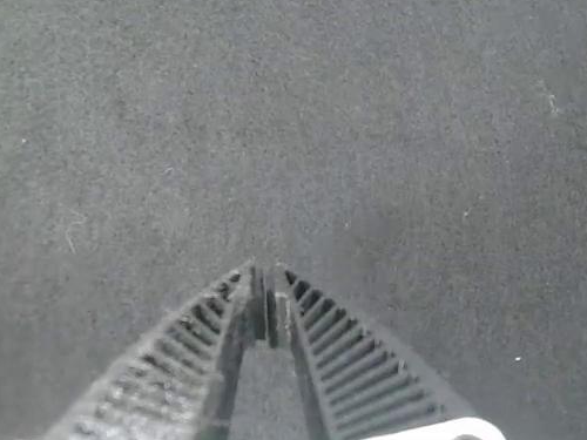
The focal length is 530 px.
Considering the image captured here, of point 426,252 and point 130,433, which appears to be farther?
point 426,252

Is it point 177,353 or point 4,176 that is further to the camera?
point 4,176

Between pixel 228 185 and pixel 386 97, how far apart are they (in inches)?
2.49

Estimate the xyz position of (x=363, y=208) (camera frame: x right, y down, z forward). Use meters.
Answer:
(0.024, -0.004, 0.179)

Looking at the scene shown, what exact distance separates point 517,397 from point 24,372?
15.6 cm

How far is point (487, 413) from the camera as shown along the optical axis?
167 mm

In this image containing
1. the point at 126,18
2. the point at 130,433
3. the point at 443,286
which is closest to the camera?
the point at 130,433

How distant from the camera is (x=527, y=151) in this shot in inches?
7.10

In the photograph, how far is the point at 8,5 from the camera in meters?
0.198

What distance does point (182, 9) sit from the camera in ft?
0.638

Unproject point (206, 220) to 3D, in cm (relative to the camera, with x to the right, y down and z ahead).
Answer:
(-2.9, 0.0, 18.0)

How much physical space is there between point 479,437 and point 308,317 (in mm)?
41

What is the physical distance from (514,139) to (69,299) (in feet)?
0.521

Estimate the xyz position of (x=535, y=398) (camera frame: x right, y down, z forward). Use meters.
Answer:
(0.076, 0.056, 0.167)

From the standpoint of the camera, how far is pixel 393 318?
0.173 meters

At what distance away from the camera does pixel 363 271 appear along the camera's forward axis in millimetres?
176

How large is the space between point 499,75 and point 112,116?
0.448 feet

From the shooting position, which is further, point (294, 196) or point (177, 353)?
point (294, 196)

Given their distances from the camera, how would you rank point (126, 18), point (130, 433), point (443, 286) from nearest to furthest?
point (130, 433) → point (443, 286) → point (126, 18)

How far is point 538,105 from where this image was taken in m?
0.183

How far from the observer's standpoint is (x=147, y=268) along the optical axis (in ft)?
0.586

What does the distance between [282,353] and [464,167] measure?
3.43 inches

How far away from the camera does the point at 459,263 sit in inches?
6.89
